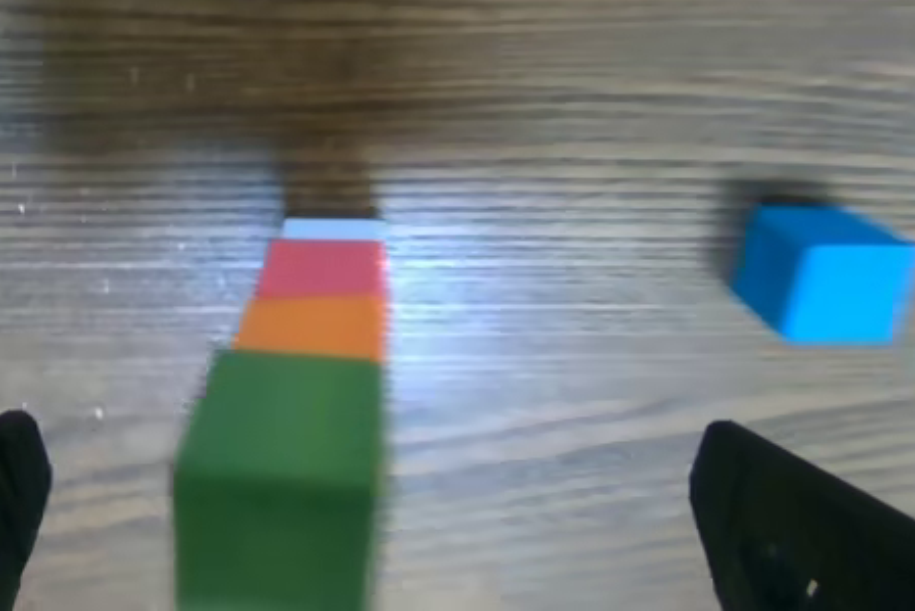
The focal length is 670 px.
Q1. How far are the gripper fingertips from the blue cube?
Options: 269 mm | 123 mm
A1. 123 mm

